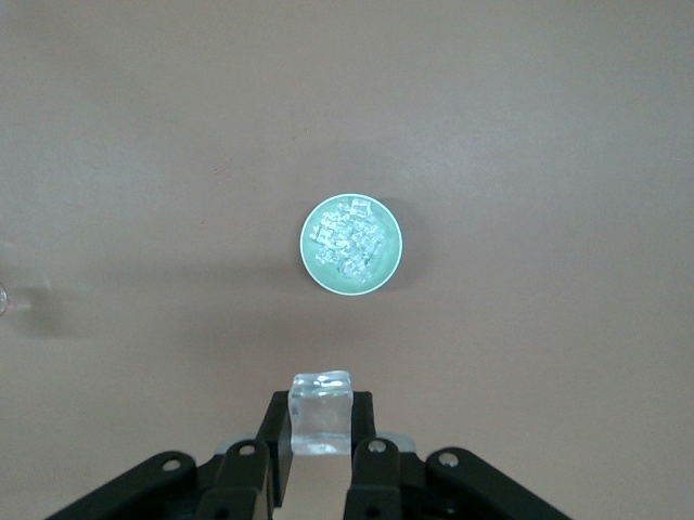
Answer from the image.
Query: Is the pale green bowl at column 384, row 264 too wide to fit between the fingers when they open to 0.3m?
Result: no
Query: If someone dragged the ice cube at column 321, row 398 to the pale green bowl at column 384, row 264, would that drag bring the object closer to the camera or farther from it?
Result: farther
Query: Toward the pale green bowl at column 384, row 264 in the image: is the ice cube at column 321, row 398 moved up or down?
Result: up
